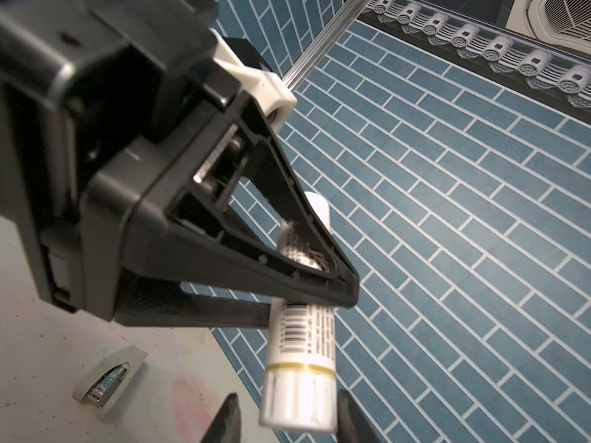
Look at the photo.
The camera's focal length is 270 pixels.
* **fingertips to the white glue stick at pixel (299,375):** 17 millimetres
